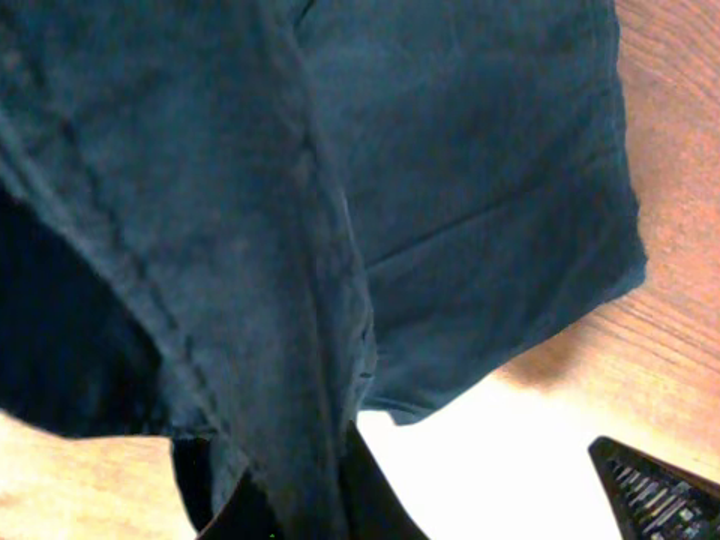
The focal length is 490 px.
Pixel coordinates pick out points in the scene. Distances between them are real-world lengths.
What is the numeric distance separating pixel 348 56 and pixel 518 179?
0.133 m

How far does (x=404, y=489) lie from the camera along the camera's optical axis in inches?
14.60

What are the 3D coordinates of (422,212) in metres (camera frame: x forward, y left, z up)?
(0.306, -0.038, 0.036)

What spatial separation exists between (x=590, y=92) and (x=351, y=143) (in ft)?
0.519

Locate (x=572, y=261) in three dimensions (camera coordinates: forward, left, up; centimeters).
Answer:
(34.1, -14.2, 0.6)

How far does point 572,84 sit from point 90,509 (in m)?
0.420

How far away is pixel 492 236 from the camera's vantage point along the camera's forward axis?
0.322 m

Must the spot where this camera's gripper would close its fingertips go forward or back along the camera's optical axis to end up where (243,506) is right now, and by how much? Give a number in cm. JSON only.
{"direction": "back", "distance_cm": 3.4}

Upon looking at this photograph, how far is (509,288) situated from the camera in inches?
13.07

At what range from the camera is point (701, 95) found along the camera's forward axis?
0.346 metres

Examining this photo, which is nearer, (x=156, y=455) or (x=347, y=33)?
(x=347, y=33)

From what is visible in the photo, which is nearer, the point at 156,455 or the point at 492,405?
the point at 156,455

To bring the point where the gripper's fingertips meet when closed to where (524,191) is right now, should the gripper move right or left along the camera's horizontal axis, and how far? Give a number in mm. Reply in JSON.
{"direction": "right", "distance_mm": 114}

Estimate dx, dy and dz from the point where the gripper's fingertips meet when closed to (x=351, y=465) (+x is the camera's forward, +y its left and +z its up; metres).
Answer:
(-0.023, -0.008, 0.005)

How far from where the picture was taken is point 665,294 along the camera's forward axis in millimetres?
382

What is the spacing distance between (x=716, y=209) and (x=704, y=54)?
0.108 m

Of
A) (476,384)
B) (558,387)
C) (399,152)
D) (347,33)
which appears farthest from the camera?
(558,387)

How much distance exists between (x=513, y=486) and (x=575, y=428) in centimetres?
6.7

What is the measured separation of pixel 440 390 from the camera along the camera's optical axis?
0.338 m

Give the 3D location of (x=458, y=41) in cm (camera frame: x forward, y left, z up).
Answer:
(28.5, -5.6, 13.2)

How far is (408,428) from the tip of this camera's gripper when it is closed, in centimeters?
27.8

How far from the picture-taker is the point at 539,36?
0.981 ft

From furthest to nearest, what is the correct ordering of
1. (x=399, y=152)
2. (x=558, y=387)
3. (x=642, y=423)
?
(x=642, y=423)
(x=558, y=387)
(x=399, y=152)

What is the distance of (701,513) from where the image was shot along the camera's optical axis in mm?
278

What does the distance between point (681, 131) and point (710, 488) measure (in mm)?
226

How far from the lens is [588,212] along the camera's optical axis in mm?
339
